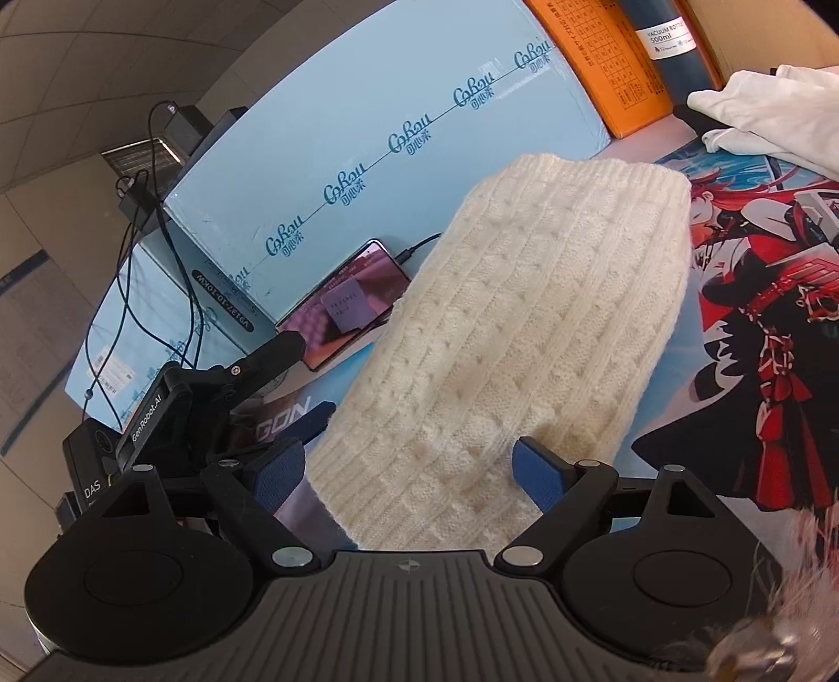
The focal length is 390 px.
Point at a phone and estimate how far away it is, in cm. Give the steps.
Location: (356, 297)
Endpoints: (323, 280), (365, 330)
Size in the image = √((365 − 323)² + (330 − 280)²) = 65 px
Actual size ≈ 7.4 cm
Depth = focal length × actual size ÷ size in the image = 390 × 7.4 ÷ 65 = 44.4 cm
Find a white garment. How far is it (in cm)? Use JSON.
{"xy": [537, 318], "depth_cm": 16.5}
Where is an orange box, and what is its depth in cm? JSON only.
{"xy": [630, 74], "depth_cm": 32.4}
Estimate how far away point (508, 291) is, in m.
0.179
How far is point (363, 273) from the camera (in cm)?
42.0
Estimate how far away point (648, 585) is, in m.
0.044
